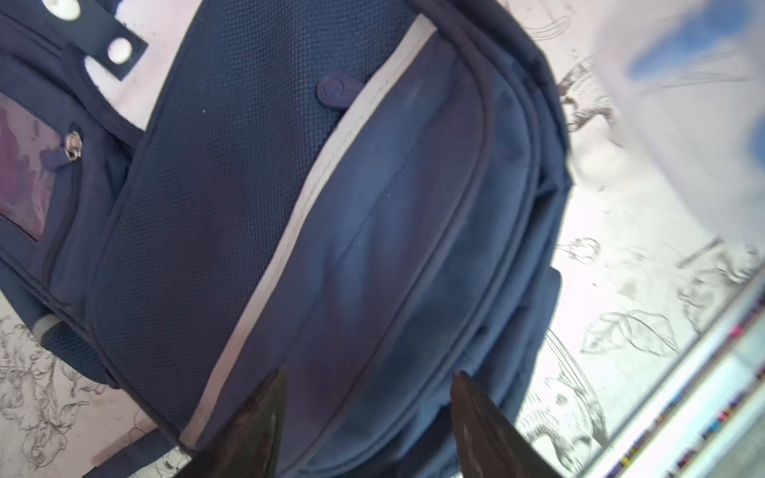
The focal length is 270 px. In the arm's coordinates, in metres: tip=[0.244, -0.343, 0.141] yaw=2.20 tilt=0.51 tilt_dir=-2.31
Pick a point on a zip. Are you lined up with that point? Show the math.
Zip: pixel (73, 142)
Where the gripper would land: (382, 304)
Error right in the image ≈ -0.185 m
Error up in the image ≈ 0.106 m
Image right, in the arm's axes = (cos(yaw), sin(yaw)) = (cos(2.20), sin(2.20)) = (-0.589, 0.808)
Image up, in the arm's axes = (-sin(yaw), cos(yaw)) = (-0.808, -0.589)
Move = error right · image right + error up · image up = -0.185 · (-0.589, 0.808) + 0.106 · (-0.808, -0.589) = (0.023, -0.212) m
Goal = tip + move = (0.244, -0.343) + (0.023, -0.212) = (0.267, -0.555) m
Distance to move = √(0.023² + (-0.212)²) = 0.213 m
Lined up (within 0.02 m)? 0.213 ≥ 0.02, so no
